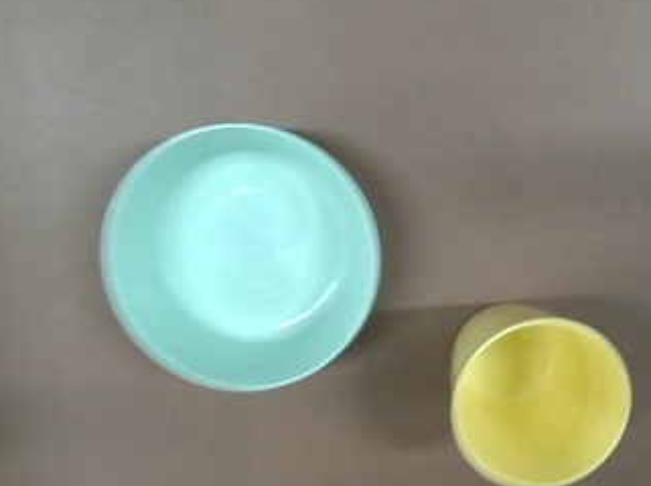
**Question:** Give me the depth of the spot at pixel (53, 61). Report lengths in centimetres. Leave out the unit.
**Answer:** 39.1

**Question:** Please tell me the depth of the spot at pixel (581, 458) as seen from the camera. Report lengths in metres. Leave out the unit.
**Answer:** 0.333

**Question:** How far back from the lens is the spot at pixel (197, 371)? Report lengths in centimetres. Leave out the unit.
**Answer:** 37.0

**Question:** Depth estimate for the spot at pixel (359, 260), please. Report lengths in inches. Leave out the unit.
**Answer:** 14.5

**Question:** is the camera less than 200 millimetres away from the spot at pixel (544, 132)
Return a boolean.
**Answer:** false

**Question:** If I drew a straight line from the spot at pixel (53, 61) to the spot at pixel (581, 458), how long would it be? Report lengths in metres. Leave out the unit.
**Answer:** 0.303

